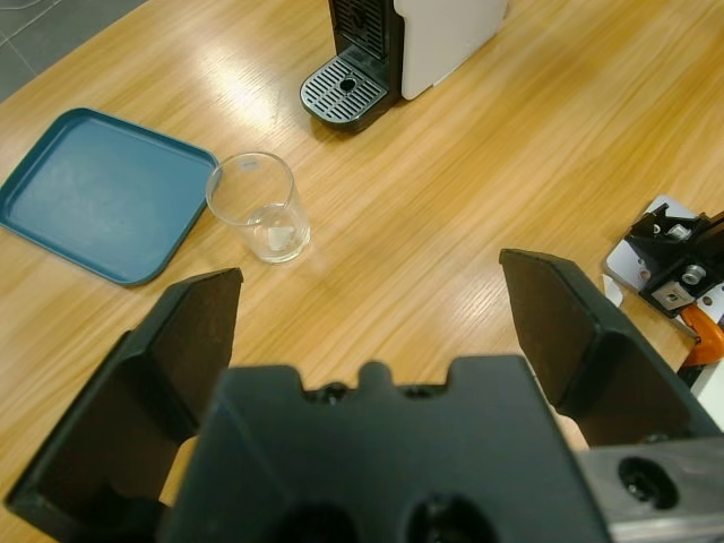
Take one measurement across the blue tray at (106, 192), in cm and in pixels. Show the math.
Actual size ≈ 17.4 cm
Edges: (71, 261), (136, 125)
Size in the image = √((136 - 71)² + (261 - 125)²) = 151 px
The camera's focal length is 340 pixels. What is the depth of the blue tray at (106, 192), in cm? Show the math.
Depth = focal length × actual size / size in the image = 340 × 17.4 / 151 = 39.2 cm
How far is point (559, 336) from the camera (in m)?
0.09
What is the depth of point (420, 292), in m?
0.33
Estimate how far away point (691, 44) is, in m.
0.41
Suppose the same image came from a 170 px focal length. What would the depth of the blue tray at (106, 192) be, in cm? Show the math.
Depth = focal length × actual size / size in the image = 170 × 17.4 / 151 = 19.6 cm
